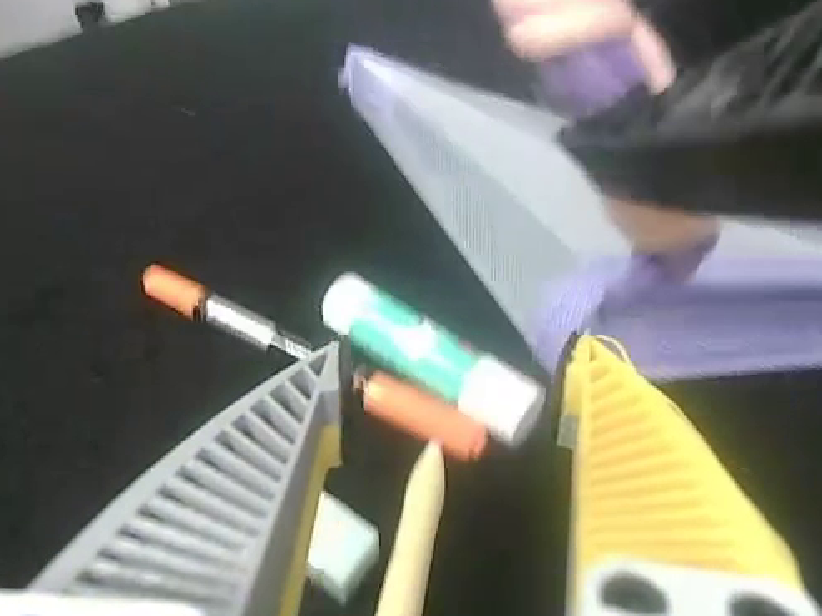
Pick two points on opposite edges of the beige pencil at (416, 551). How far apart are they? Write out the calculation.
Actual span ≈ 1.2 cm
Opposite edges: (393, 546), (434, 555)
Apparent span = sqrt((434 - 393)^2 + (555 - 546)^2) = 42 px
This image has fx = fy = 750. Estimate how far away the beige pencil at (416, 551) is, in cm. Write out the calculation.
Depth = focal length * actual span / apparent span = 750 * 1.2 / 42 = 21.4 cm
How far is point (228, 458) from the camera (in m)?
0.096
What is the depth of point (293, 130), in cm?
38.9
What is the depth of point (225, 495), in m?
0.090
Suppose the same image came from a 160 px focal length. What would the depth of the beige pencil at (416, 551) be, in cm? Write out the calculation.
Depth = focal length * actual span / apparent span = 160 * 1.2 / 42 = 4.6 cm
